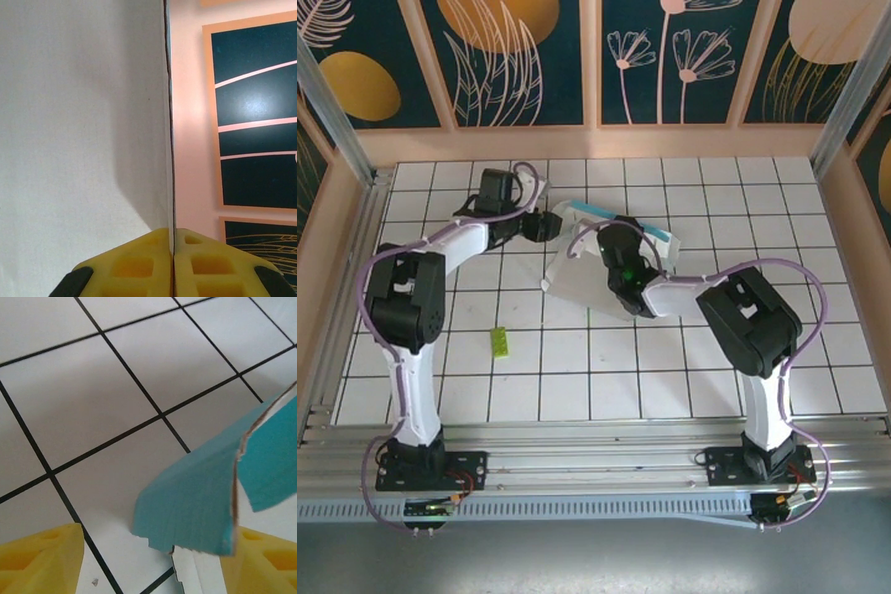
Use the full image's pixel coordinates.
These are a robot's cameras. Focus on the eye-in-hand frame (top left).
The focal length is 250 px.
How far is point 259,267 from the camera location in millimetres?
59

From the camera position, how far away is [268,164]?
39.2cm

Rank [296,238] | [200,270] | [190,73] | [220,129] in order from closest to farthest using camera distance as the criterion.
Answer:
[200,270] → [190,73] → [220,129] → [296,238]

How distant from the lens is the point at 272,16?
0.29m

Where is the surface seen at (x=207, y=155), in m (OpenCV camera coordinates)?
(0.103, 0.012, 0.422)

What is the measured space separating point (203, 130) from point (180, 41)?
143mm

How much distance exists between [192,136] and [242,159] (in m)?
0.09

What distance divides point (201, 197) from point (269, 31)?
1.003ft

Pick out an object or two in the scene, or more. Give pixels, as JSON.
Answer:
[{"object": "whitish card", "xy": [67, 124]}]

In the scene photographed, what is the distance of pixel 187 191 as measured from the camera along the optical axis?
47.7 centimetres

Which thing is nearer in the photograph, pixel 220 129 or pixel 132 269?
pixel 132 269

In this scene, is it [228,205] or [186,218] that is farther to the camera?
[186,218]

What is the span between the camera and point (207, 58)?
341mm

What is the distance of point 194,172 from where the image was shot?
449 millimetres

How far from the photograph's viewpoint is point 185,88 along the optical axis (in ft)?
1.22

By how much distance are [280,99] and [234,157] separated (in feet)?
0.39

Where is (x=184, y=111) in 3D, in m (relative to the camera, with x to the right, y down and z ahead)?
(0.059, -0.060, 0.393)

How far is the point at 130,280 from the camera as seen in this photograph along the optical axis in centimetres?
6.0
